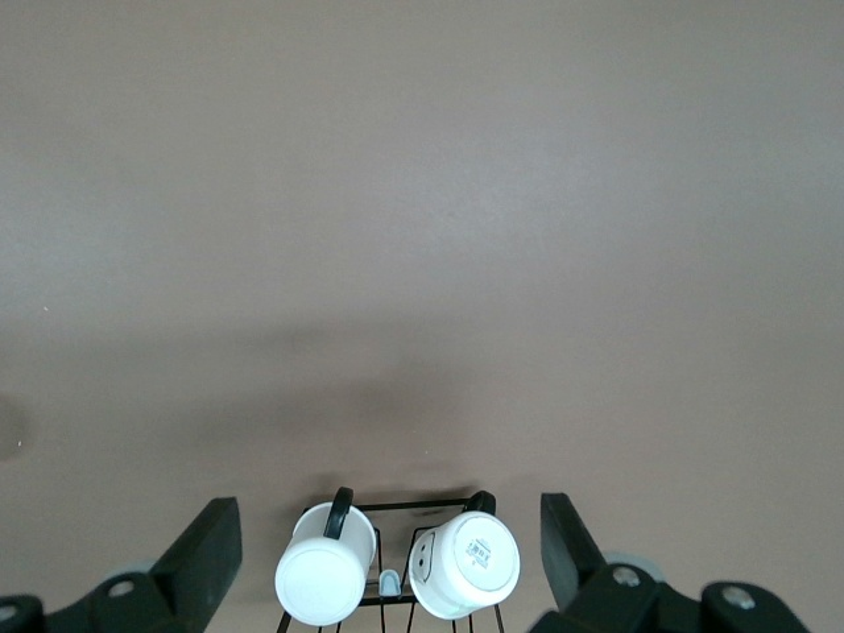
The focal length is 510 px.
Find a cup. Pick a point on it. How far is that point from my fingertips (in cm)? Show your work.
Where the fingertips would meet: pixel (391, 504), depth: about 16.4 cm
Cup: pixel (323, 566), depth: about 48.2 cm
Ahead = object depth - fingertip depth = 48.2 - 16.4 = 31.8 cm
Right of the fingertips: about -8.6 cm
Down from the fingertips: about 17.6 cm
Distance = sqrt(ahead^2 + right^2 + down^2) = sqrt(31.8^2 + (-8.6)^2 + 17.6^2) = 37.3 cm
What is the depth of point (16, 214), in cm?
57.5
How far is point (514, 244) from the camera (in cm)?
59.1
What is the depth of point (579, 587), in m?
0.112
